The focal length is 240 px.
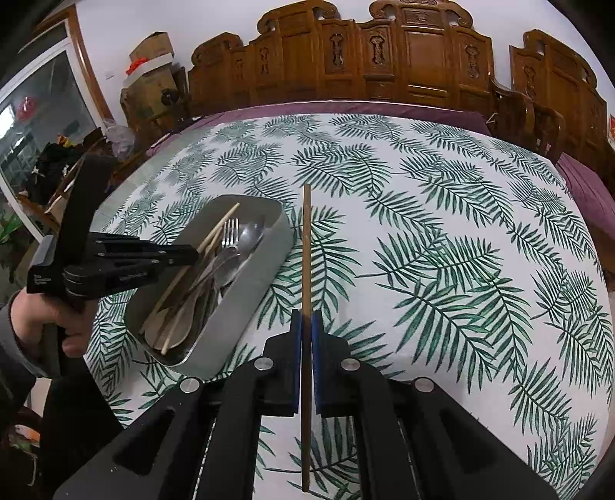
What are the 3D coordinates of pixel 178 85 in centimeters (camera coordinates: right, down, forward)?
(-110.8, -151.4, 141.3)

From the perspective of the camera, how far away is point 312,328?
10.8cm

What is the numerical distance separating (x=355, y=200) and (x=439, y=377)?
24.6cm

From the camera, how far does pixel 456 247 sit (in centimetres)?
23.8

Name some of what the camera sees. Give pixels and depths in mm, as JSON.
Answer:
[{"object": "dark brown chopstick", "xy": [305, 250], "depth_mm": 154}, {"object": "leaf-print tablecloth", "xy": [441, 231], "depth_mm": 257}]

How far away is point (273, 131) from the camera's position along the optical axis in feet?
1.865

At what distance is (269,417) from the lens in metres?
0.170

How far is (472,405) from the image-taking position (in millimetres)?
136

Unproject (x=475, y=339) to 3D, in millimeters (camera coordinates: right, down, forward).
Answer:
(160, 75, 173)

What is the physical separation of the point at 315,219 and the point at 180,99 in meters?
2.004

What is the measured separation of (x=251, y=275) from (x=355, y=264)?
0.111 m

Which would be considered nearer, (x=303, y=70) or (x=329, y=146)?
(x=329, y=146)

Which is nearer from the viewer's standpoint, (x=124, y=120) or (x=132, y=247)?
(x=132, y=247)

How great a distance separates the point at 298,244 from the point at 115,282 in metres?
0.206

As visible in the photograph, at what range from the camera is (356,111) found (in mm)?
880

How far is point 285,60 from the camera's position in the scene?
1.031 m

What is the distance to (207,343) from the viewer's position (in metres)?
0.180

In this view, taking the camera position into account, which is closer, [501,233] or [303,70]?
[501,233]
